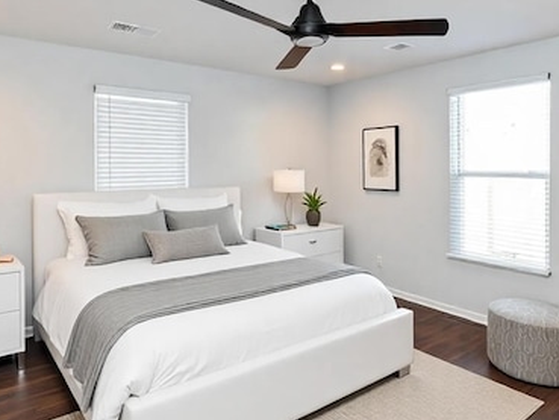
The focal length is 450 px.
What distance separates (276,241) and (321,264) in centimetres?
152

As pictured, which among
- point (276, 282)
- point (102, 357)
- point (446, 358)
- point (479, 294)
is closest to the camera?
point (102, 357)

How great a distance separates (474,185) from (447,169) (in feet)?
0.97

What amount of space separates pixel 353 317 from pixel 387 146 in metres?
2.58

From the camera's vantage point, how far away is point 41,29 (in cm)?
326

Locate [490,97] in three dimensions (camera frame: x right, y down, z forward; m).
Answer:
(1.90, -1.02, 4.01)

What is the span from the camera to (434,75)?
172 inches

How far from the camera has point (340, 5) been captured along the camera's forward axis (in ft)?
9.16

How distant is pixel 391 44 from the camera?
146 inches

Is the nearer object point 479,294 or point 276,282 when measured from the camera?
point 276,282

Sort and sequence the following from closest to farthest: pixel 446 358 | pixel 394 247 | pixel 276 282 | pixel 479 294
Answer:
pixel 276 282 < pixel 446 358 < pixel 479 294 < pixel 394 247

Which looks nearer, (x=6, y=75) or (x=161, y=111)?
(x=6, y=75)

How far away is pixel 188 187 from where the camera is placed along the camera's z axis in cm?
450

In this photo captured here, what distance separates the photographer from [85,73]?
3.83m

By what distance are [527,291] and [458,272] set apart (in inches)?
25.4

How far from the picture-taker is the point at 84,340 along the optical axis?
2.36 metres

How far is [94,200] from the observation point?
150 inches

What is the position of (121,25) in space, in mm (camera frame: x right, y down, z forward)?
(-1147, -1347, 3170)

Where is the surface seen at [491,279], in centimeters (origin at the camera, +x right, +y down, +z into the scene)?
(191, 62, 408)

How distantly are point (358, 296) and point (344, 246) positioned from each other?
8.78 feet

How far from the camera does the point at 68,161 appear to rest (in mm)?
3821

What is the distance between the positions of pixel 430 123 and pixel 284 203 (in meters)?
1.86

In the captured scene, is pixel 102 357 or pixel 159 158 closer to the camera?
pixel 102 357
